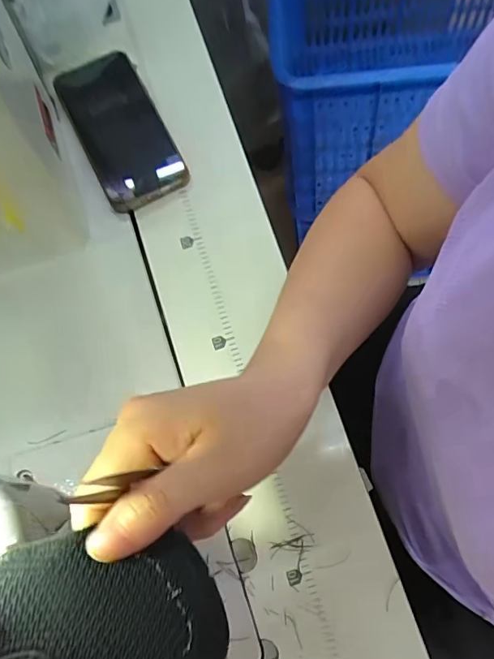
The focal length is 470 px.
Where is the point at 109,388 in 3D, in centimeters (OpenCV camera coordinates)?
(-11.3, 5.6, 40.2)

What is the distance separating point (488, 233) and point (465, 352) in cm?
5.5

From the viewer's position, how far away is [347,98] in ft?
2.392

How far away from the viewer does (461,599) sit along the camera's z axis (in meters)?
0.374

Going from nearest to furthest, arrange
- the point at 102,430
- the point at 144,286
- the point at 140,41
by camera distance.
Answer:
1. the point at 102,430
2. the point at 144,286
3. the point at 140,41

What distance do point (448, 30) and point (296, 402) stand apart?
3.648 feet

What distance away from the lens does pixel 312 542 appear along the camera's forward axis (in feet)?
1.077

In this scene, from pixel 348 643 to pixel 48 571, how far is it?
0.780ft

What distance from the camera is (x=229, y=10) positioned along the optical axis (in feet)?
3.380

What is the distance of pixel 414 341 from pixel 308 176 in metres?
0.717

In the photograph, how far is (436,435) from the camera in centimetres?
23.9

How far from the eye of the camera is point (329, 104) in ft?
2.438

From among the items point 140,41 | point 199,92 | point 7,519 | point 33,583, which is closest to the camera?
point 33,583

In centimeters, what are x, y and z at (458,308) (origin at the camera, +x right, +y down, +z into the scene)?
(10.3, -0.7, 22.2)

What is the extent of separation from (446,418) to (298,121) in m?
0.657

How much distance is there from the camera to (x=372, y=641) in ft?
0.959

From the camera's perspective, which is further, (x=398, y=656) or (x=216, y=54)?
(x=216, y=54)

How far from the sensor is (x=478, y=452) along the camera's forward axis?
8.28 inches

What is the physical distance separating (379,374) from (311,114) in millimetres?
469

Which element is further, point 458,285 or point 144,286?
point 144,286

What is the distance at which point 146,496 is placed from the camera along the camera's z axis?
0.174m

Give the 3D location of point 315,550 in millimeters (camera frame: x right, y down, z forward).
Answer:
(53, 170, 325)

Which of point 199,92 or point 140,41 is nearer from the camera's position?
point 140,41
